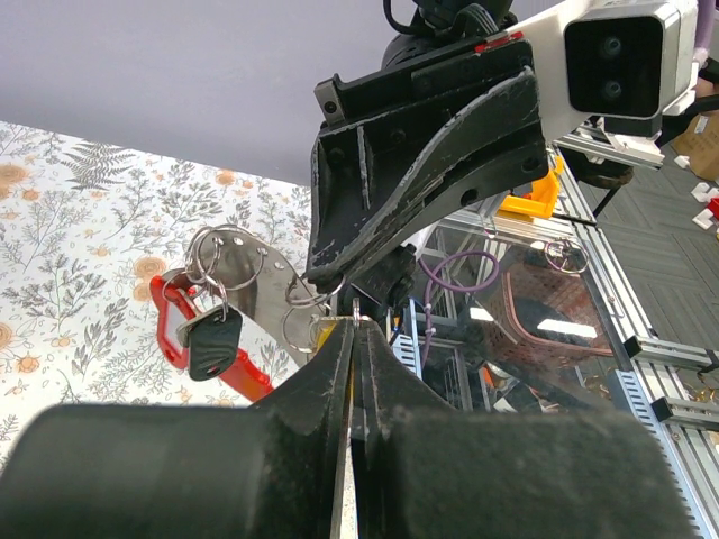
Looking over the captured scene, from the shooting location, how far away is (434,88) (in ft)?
0.629

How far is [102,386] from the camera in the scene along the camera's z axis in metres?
0.469

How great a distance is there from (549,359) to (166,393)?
54.5 centimetres

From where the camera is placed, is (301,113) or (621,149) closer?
(301,113)

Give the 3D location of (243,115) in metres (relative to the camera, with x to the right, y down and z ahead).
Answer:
(-0.203, -0.273, 0.742)

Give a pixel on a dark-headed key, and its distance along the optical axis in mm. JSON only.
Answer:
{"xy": [214, 344], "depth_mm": 189}

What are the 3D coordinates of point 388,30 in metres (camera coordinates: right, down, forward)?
(0.039, -0.366, 0.649)

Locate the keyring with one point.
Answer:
[242, 279]

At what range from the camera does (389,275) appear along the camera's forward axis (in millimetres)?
502

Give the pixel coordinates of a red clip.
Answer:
(169, 326)

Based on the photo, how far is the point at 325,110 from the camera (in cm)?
20.8

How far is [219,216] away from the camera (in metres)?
0.682

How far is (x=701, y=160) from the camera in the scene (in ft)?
10.822

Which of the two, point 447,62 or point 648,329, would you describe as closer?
point 447,62

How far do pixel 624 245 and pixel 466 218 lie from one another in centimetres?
202.3

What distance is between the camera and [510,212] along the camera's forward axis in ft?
2.965

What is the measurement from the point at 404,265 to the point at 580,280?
1.617 feet

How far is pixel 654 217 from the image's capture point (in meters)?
2.750

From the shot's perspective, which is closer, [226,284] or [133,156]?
[226,284]

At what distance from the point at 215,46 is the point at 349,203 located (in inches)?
24.06
